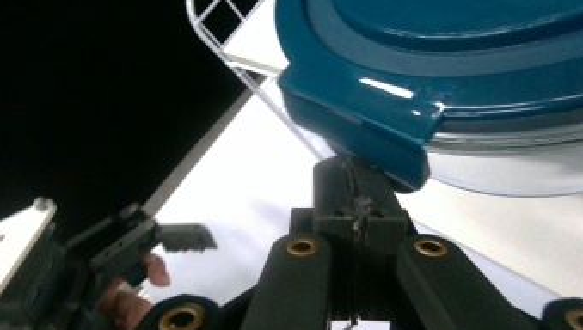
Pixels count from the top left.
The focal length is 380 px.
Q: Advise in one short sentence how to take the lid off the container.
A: Grip the lid by its protruding tab and lift gently while keeping the container steady.
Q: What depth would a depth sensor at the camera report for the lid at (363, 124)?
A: approx. 3.3 inches
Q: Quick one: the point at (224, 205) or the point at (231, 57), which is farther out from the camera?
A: the point at (224, 205)
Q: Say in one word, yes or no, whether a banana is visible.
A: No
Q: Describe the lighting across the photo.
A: Bright surface, very dark upper left
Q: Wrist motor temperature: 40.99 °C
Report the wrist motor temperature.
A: 40.99 °C
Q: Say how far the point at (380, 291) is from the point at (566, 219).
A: approx. 10.3 inches
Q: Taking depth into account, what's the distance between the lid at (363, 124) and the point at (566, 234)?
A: approx. 10.4 inches
